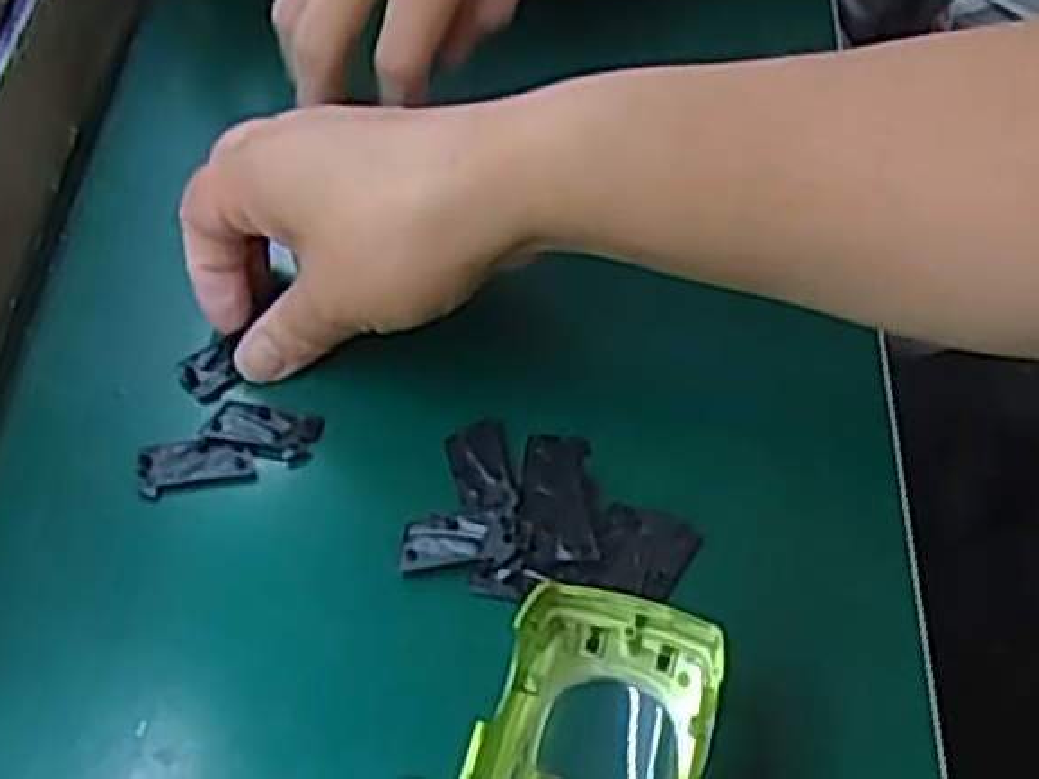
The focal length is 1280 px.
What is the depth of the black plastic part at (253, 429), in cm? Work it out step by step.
Opposite edges: (208, 419), (316, 443)
Real size ≈ 3.5 cm
Apparent size = √((316 - 208)² + (443 - 419)²) = 111 px
Depth = focal length · real size / apparent size = 1280 · 3.5 / 111 = 40.4 cm
